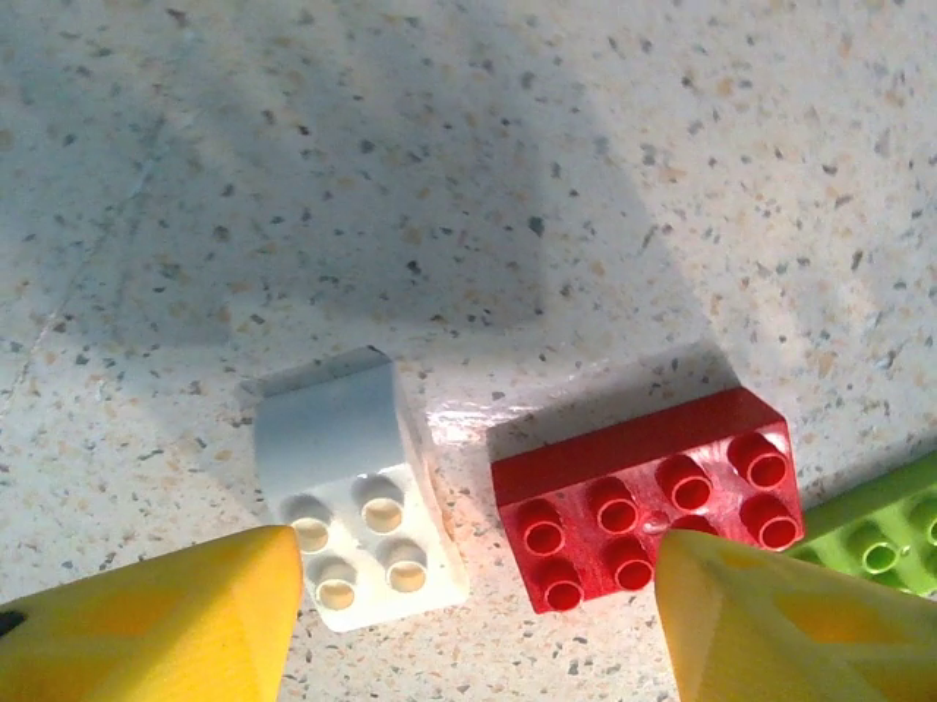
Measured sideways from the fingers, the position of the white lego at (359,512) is 2.4 cm left.
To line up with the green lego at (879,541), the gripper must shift right.
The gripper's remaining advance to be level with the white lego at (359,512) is 2.2 cm.
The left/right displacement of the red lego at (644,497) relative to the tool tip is 3.6 cm right.
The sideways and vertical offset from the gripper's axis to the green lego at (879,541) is 9.6 cm right and 2.8 cm down.
